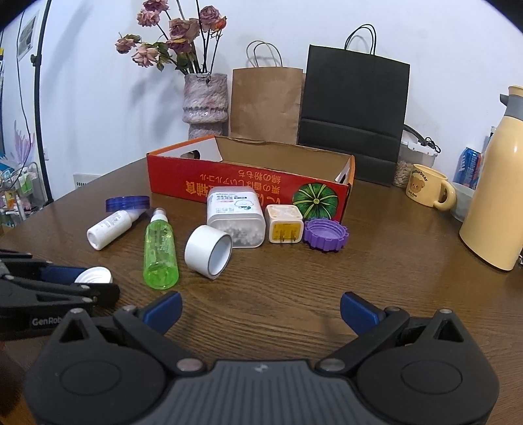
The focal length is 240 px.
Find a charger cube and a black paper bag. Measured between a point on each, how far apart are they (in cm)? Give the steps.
Charger cube: pixel (283, 224), depth ≈ 27.2 cm
Black paper bag: pixel (355, 111), depth ≈ 49.1 cm
Gap in the image plane ≈ 34.2 cm
Depth gap = 49.1 - 27.2 = 21.9 cm
Distance = √(gap in the image plane² + depth gap²) = √(34.2² + 21.9²) = 40.6 cm
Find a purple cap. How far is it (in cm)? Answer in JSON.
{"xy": [325, 235], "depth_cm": 27.3}
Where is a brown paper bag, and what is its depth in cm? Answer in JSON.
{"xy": [265, 101], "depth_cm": 58.1}
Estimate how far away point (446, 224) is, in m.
0.388
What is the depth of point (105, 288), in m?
0.166
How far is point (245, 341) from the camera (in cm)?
17.0
